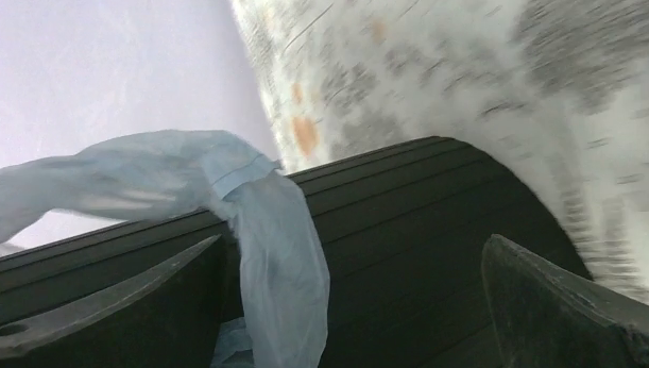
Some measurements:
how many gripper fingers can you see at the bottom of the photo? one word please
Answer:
two
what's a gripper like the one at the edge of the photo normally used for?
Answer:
it's used for grabbing and holding things.
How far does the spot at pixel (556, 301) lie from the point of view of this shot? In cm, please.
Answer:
9.2 cm
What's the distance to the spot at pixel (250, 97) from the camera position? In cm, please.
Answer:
61.2 cm
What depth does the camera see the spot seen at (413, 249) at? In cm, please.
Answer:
15.6 cm
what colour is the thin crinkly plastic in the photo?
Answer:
pale blue
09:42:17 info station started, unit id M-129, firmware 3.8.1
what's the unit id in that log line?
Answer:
the unit id is M-129.
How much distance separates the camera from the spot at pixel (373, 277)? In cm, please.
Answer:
14.8 cm
